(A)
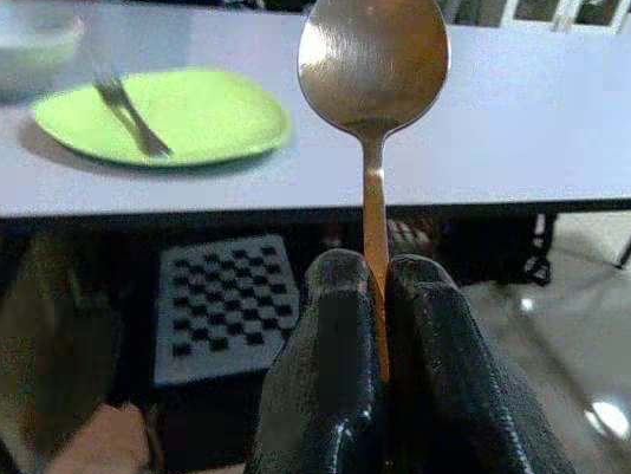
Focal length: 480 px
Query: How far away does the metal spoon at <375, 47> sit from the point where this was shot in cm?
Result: 13.0 centimetres
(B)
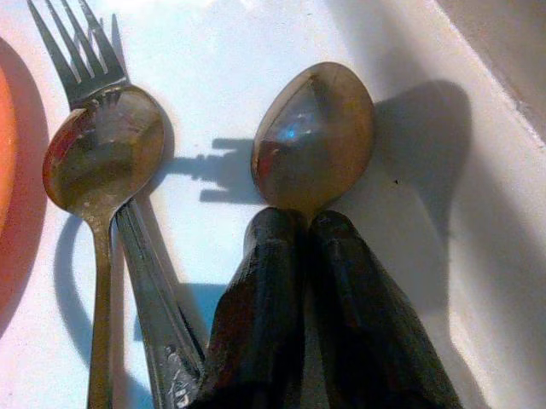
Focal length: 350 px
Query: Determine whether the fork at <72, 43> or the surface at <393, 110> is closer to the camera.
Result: the surface at <393, 110>
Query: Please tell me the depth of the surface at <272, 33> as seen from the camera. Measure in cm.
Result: 13.5 centimetres
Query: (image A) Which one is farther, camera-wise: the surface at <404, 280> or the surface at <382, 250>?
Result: the surface at <382, 250>
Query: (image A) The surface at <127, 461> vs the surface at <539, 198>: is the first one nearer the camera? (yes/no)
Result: no
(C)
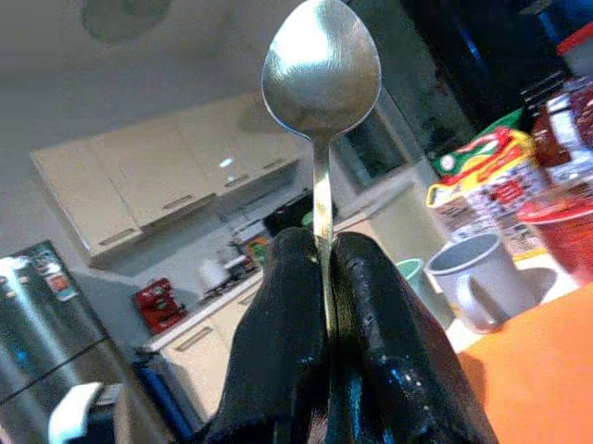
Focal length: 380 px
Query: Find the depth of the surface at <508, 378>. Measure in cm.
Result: 29.6 centimetres
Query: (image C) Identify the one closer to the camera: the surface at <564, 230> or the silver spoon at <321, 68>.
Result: the silver spoon at <321, 68>
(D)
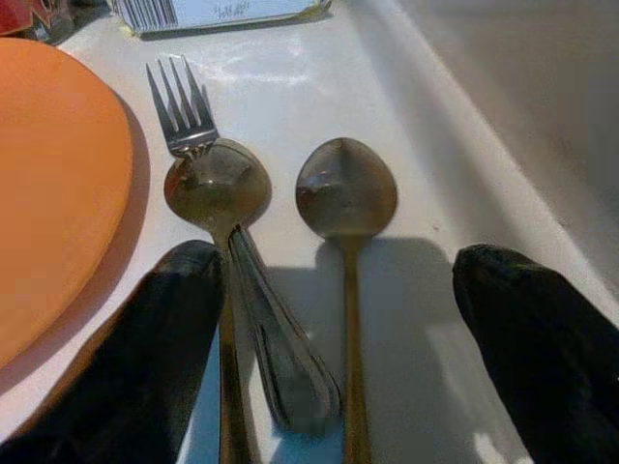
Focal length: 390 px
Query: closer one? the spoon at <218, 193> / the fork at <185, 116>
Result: the spoon
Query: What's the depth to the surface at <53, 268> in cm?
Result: 12.4 centimetres
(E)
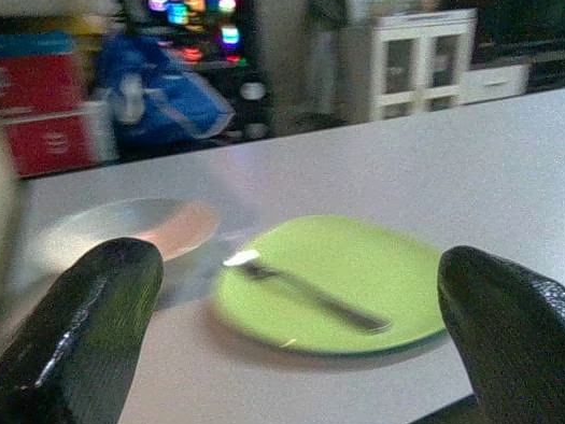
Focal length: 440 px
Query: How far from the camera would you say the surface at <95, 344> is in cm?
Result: 6.6 centimetres
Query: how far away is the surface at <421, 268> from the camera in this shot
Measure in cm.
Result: 40.6 centimetres
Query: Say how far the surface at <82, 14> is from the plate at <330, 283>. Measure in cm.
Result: 79.5 centimetres
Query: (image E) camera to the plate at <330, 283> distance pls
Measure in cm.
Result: 39.2 centimetres
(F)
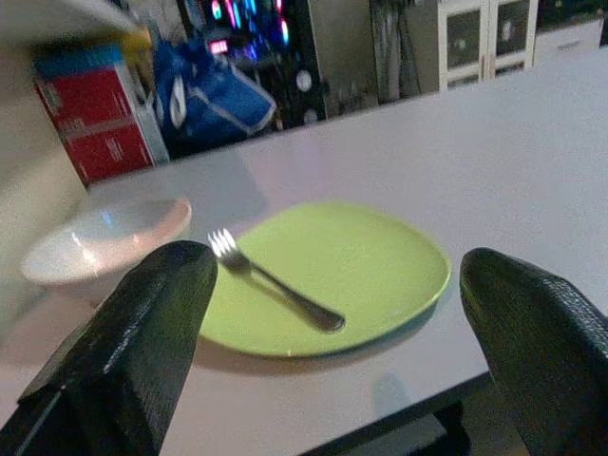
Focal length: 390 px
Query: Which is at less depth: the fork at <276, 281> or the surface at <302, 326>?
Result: the surface at <302, 326>
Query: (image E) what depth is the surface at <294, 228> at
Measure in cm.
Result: 48.7 centimetres
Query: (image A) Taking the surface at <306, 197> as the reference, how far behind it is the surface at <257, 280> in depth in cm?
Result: 57.9 centimetres
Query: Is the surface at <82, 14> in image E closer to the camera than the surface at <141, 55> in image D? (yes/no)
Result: no
